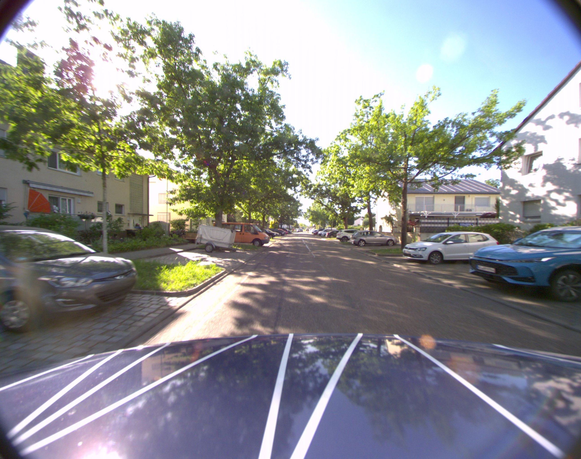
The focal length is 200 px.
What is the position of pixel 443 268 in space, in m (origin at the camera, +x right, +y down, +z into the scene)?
(6.69, 1.63, 9.03)

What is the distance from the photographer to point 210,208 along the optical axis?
16.0 metres

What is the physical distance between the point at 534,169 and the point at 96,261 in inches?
876

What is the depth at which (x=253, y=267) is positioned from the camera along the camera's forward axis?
905 cm

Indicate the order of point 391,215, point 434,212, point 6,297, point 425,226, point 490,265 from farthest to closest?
point 391,215 → point 434,212 → point 425,226 → point 490,265 → point 6,297

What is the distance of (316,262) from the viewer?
1041cm

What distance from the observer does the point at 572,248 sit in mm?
4847

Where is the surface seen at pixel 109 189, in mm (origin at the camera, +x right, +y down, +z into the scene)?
(-13598, -3176, 15273)

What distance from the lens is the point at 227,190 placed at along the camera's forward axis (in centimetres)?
1466

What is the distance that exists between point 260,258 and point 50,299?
9.18 metres

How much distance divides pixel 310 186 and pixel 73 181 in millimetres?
23896

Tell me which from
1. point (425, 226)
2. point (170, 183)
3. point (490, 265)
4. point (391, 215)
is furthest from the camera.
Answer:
point (391, 215)

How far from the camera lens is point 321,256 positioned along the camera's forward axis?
1259 centimetres

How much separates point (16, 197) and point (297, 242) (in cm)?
2059

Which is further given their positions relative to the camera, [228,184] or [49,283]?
[228,184]

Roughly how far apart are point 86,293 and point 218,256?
869cm

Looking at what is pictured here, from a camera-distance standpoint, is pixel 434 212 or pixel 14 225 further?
pixel 434 212

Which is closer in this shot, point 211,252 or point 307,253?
point 211,252

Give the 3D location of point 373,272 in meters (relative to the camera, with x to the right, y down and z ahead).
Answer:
(3.26, 1.63, 8.13)

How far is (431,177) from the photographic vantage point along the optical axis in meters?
10.6

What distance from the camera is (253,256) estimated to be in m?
12.3

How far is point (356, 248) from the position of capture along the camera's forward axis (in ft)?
58.9

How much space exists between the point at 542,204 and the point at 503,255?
10.2 m
